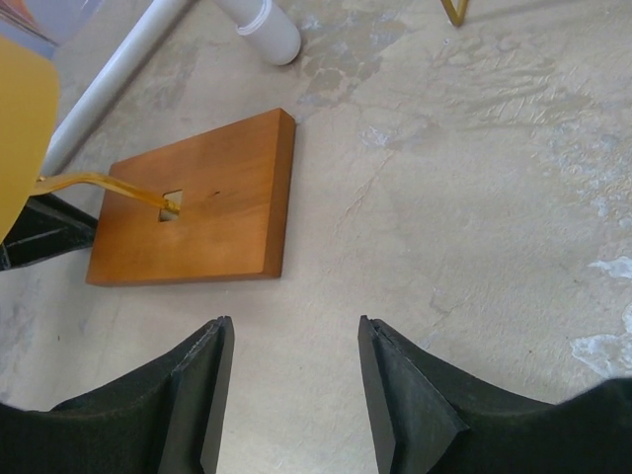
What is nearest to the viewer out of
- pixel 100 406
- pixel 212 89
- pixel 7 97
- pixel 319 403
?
pixel 100 406

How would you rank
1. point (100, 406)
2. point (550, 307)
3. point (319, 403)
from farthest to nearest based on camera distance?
1. point (319, 403)
2. point (550, 307)
3. point (100, 406)

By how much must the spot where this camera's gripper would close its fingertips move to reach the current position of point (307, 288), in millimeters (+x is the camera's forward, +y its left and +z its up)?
(124, -1, -5)

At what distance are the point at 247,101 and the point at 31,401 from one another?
14.41 inches

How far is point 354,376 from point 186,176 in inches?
8.12

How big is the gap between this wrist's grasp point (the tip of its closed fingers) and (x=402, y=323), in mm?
101

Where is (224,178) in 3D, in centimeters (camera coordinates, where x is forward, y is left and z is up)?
(31.4, 6.7, 4.3)

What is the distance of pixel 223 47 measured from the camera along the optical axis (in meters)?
0.402

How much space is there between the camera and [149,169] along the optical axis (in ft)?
1.228

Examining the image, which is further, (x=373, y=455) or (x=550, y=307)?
(x=373, y=455)

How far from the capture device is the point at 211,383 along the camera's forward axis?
0.117m

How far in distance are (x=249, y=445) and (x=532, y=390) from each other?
0.545ft

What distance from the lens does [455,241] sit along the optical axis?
229 mm

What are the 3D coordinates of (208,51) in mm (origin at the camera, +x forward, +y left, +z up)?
(414, 105, 180)

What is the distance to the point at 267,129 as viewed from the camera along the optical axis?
0.993 feet

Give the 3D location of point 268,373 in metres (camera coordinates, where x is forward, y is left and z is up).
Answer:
(0.269, 0.031, -0.087)

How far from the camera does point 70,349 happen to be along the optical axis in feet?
1.317

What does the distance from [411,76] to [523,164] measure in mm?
96

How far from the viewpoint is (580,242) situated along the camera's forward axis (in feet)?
0.647

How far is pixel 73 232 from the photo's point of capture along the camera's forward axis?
392 mm

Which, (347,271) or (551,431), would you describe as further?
(347,271)

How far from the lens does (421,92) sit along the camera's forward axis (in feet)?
0.877

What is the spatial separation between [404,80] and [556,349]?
0.180 m

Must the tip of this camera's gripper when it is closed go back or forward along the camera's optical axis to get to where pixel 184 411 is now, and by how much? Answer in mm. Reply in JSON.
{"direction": "back", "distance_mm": 60}

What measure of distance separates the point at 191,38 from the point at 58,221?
0.226 metres

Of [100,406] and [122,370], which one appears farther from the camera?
[122,370]

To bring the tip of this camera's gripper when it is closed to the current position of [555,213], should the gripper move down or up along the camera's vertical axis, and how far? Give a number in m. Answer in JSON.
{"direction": "up", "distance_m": 0.039}
